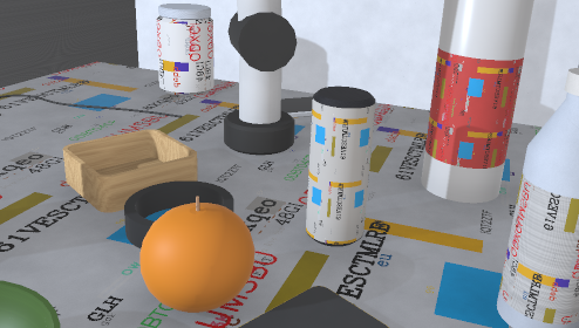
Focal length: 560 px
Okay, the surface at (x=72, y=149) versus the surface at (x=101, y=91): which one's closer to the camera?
the surface at (x=72, y=149)
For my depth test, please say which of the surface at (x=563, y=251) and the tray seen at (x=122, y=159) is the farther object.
the tray seen at (x=122, y=159)
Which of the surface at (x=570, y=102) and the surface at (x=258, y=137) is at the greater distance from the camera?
the surface at (x=258, y=137)
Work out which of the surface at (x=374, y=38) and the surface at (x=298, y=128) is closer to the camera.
the surface at (x=298, y=128)
